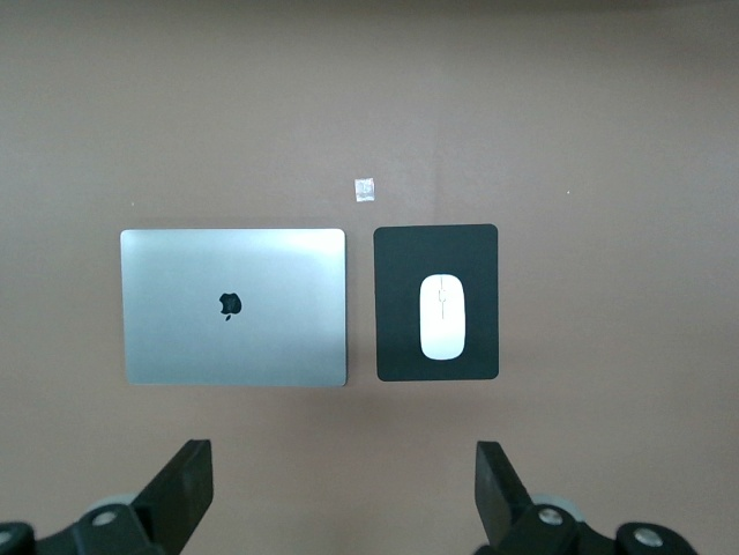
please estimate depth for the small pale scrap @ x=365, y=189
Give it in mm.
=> Roughly 587 mm
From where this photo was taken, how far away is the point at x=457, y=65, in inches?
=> Roughly 22.4 in
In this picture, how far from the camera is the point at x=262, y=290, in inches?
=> Roughly 23.4 in
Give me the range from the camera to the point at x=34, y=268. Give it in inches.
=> Roughly 24.2 in
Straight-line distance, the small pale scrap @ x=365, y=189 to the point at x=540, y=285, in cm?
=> Roughly 26.3 cm
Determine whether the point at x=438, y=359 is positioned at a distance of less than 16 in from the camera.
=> No
